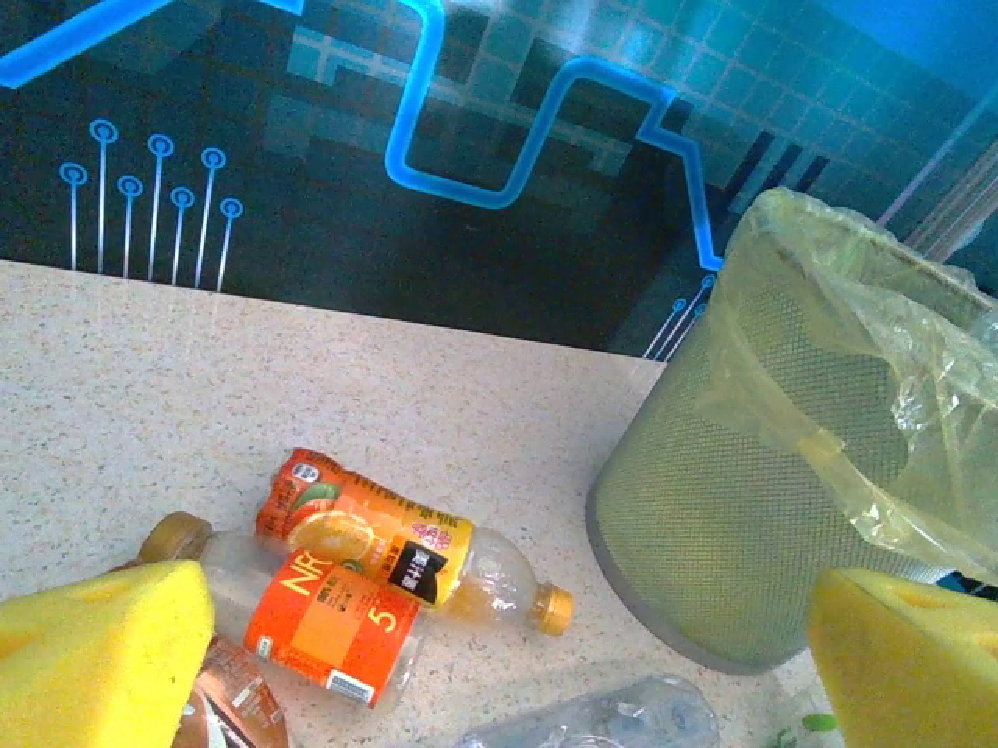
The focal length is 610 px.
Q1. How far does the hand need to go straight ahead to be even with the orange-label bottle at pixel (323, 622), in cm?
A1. 14.6 centimetres

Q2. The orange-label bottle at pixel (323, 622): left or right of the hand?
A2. left

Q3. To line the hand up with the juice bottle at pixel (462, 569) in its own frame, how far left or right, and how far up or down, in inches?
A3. 1.1 inches to the left, 7.8 inches down

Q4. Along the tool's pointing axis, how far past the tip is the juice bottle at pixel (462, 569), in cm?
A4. 20.3 centimetres

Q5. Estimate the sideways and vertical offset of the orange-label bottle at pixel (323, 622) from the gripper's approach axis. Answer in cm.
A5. 9.3 centimetres to the left, 17.9 centimetres down

